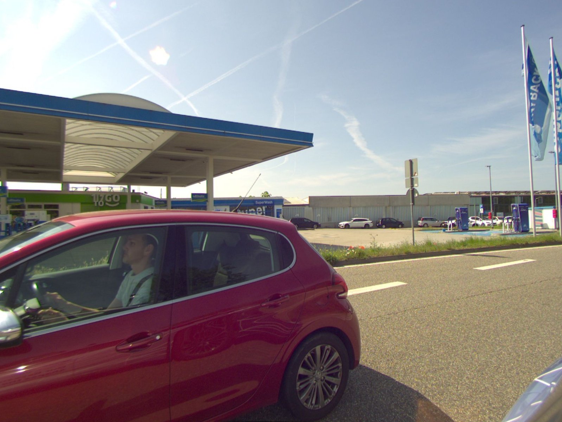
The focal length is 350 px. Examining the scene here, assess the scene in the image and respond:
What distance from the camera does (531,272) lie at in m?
8.35

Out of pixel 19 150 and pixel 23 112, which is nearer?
pixel 23 112

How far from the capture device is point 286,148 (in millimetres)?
18992

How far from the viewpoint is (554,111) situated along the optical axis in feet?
58.0

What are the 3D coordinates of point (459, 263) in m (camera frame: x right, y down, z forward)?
(4.80, 1.35, 9.64)

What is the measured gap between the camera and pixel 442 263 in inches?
379

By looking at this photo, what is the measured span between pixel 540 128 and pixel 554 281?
14063mm

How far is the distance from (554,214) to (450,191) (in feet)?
99.7

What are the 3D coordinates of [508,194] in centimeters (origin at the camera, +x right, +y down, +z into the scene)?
(3429, -235, 5420)

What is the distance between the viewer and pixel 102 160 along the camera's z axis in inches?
1026

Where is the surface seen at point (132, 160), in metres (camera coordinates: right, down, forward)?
(-9.74, -3.19, 22.46)

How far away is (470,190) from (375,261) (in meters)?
51.8

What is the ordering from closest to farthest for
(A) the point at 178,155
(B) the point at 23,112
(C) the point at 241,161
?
(B) the point at 23,112 → (A) the point at 178,155 → (C) the point at 241,161

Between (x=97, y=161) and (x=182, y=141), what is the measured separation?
46.6ft

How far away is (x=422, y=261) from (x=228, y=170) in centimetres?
1821

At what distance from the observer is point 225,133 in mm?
15184

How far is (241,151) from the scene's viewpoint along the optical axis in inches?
755

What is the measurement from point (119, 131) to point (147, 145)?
5.75 ft

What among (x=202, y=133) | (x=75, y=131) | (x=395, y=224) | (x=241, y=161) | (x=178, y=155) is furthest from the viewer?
(x=395, y=224)

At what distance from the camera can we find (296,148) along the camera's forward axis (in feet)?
61.3

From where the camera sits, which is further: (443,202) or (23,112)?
(443,202)

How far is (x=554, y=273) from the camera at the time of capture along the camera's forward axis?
8.19 m
